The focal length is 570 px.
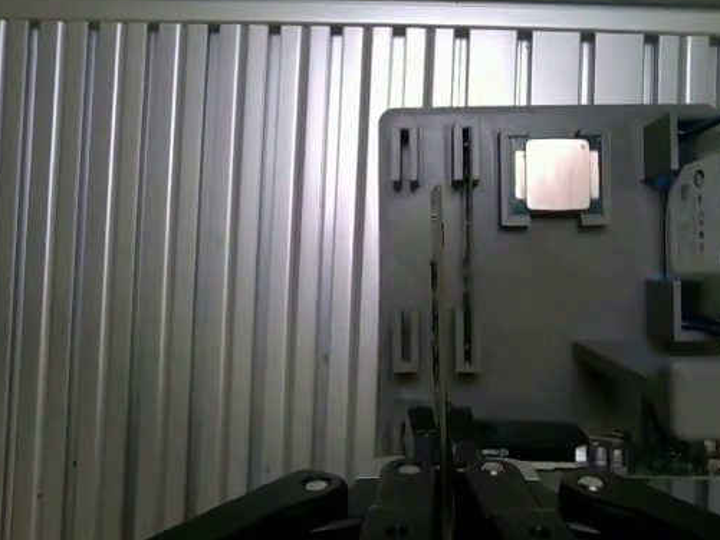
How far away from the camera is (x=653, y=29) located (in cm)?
33.9

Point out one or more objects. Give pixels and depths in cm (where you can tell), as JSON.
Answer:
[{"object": "ribbed metal table", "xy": [150, 313], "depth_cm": 36.6}, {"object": "CPU", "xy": [556, 174], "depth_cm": 32.2}, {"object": "ram", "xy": [437, 328]}, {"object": "holder", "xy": [538, 299], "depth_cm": 33.5}]

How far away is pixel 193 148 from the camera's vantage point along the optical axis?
0.366 metres

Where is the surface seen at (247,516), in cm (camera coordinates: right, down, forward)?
(-1.8, 3.9, 9.2)

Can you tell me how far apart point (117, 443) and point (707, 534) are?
0.357 meters

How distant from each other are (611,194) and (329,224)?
17.3 cm

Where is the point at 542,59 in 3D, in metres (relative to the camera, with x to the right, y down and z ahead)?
(0.114, -0.132, 0.345)

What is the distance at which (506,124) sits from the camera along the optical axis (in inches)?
13.34

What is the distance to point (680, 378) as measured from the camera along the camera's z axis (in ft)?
0.648

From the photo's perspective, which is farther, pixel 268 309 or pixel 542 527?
pixel 268 309

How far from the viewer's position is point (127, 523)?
36.3 cm

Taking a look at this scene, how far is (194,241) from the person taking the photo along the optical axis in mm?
364

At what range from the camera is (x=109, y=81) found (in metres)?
0.373

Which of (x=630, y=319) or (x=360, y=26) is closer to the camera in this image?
(x=630, y=319)

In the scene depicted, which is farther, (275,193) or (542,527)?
(275,193)

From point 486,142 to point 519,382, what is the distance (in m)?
0.146

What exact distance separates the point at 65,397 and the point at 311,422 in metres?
0.158

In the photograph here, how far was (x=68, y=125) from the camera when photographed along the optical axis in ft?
1.232
